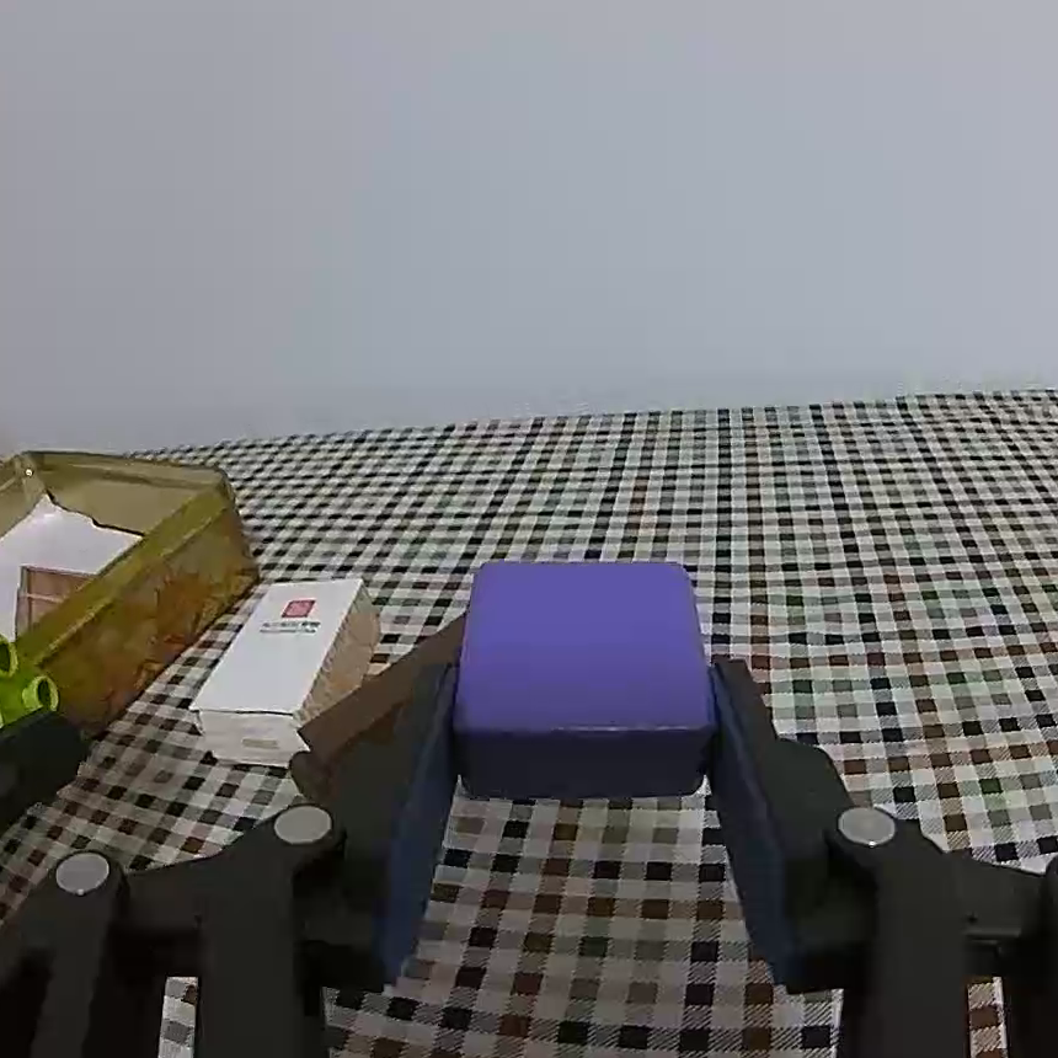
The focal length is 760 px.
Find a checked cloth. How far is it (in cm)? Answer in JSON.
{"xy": [1050, 624], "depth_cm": 27.1}
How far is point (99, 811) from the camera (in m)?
0.221
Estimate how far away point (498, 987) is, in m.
0.168
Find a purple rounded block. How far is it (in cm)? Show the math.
Position in the image: (584, 684)
Opposite edges: (458, 680), (709, 680)
Apparent span = 709 - 458 = 251 px
Physical span: about 3.9 cm
Depth = focal length * physical span / apparent span = 760 * 3.9 / 251 = 11.8 cm
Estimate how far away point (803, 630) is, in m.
0.290
